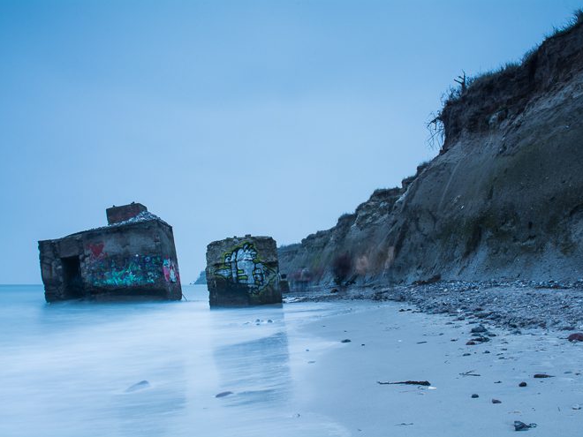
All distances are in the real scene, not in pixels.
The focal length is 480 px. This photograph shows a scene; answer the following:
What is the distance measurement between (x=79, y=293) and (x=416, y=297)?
1491 centimetres

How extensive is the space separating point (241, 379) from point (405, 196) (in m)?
16.7

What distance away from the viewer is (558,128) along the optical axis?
1114 centimetres

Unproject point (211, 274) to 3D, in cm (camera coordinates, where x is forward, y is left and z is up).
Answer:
(1308, 219, -153)

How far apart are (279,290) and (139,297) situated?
23.8 ft

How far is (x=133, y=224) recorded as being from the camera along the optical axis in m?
18.0

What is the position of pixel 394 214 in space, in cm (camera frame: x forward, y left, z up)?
(2087, -448, 15)

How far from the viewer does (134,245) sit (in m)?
17.9

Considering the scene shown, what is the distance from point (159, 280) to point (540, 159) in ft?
43.8

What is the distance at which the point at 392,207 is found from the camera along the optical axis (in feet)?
72.4

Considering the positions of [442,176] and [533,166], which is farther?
[442,176]

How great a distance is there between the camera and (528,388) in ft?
8.04

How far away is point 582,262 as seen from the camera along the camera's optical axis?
8666mm

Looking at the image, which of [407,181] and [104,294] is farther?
[407,181]

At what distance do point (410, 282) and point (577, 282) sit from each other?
8116 mm

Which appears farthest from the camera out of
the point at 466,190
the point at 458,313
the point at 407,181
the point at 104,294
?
the point at 407,181

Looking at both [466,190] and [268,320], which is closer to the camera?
[268,320]

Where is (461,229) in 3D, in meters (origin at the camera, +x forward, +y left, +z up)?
(13.80, -4.89, -0.33)

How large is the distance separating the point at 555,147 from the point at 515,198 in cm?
147

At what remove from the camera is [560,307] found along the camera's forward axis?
16.5 ft

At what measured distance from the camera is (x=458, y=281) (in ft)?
39.8

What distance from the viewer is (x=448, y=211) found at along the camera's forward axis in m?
15.3

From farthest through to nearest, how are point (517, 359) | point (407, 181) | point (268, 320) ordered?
point (407, 181) → point (268, 320) → point (517, 359)
